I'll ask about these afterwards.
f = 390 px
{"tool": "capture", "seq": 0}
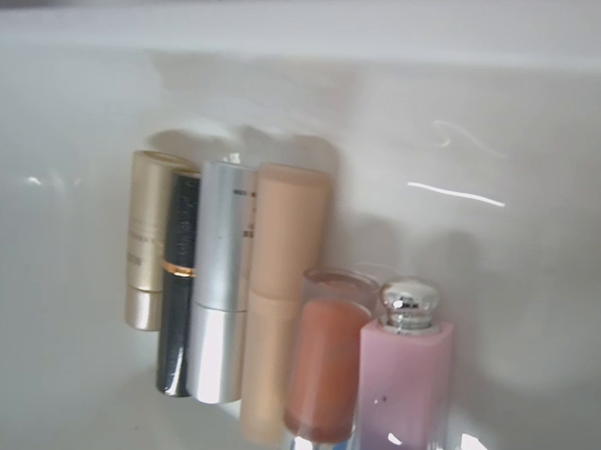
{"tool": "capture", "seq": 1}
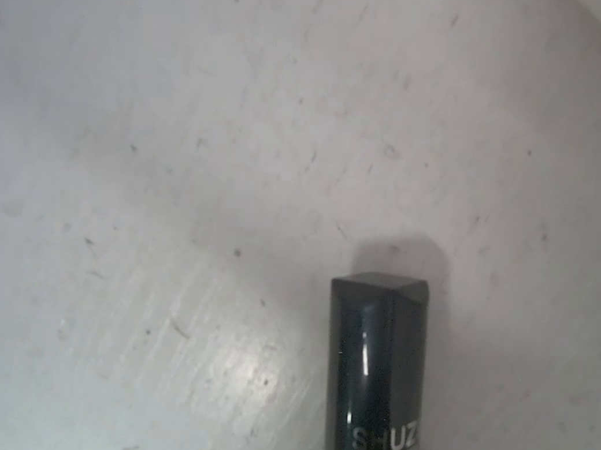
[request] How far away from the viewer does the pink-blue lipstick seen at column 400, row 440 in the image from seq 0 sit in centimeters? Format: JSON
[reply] {"answer_cm": 8.5}
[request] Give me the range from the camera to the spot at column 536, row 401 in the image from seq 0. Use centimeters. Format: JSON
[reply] {"answer_cm": 8.8}
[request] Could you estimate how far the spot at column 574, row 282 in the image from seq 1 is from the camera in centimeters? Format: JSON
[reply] {"answer_cm": 8.1}
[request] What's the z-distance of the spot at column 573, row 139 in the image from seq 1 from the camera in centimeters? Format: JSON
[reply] {"answer_cm": 8.1}
